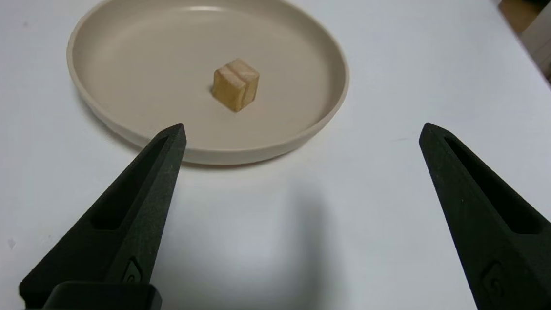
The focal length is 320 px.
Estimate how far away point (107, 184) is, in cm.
19.6
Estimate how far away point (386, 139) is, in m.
0.27
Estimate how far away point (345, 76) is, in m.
0.26
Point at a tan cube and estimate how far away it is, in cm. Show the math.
Position in the image: (235, 77)
Edges: (216, 69), (254, 98)
Size in pixels = √((254 - 216)² + (98 - 69)²) = 48 px
Physical size ≈ 3.7 cm
Distance = focal length · physical size / size in pixels = 320 · 3.7 / 48 = 24.7 cm
